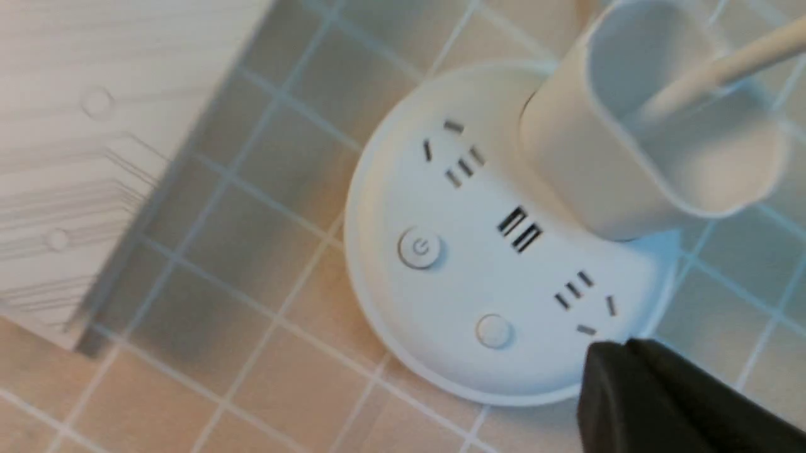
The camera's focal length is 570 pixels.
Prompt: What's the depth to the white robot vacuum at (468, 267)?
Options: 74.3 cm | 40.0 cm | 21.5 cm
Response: 21.5 cm

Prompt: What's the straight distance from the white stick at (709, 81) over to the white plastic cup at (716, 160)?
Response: 2.9 cm

